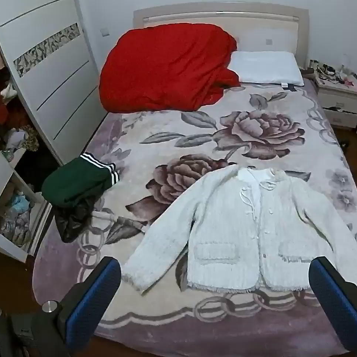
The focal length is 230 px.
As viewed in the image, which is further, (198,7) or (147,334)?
(198,7)

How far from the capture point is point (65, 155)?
162.5 centimetres

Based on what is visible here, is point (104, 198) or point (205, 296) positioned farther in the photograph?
point (104, 198)

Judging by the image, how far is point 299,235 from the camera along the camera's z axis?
0.665 m

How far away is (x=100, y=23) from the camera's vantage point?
155.8 centimetres

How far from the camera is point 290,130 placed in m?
1.058

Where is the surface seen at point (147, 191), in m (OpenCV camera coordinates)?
(-0.124, 0.051, 0.917)

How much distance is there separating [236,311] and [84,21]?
89.55 inches

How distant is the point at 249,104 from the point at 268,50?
2.215ft

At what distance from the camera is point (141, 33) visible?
1358mm

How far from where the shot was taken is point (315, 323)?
483 millimetres

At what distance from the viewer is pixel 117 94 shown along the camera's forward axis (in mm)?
1306

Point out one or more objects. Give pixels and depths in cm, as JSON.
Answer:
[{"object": "bed", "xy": [213, 338], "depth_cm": 53.4}]

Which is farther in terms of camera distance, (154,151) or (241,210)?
(154,151)

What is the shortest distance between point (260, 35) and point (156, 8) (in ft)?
2.741

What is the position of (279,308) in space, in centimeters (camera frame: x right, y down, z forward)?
(28.8, 38.8, 54.5)

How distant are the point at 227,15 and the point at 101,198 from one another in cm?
149.5

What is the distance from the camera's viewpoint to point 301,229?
0.676 m
